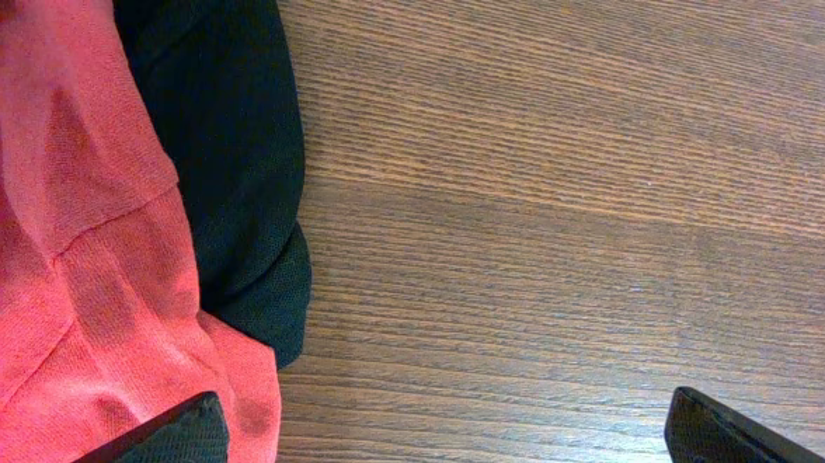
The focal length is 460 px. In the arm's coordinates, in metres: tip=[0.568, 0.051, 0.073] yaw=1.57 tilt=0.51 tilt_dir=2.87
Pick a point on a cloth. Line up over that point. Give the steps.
Cloth: pixel (117, 350)
Spot straight below the gripper: (415, 349)
Error right in the image ≈ -0.081 m
Error up in the image ≈ 0.009 m
Image right, in the arm's axes = (cos(yaw), sin(yaw)) = (cos(1.57), sin(1.57)) = (0.001, 1.000)
Image up, in the arm's axes = (-sin(yaw), cos(yaw)) = (-1.000, 0.001)
Move = error right · image right + error up · image up = -0.081 · (0.001, 1.000) + 0.009 · (-1.000, 0.001) = (-0.009, -0.081) m
Goal = tip + move = (0.568, 0.051) + (-0.009, -0.081) = (0.559, -0.030) m
Length of the move = √((-0.009)² + (-0.081)²) = 0.081 m
Lined up before moving (within 0.02 m)? 0.081 ≥ 0.02, so no
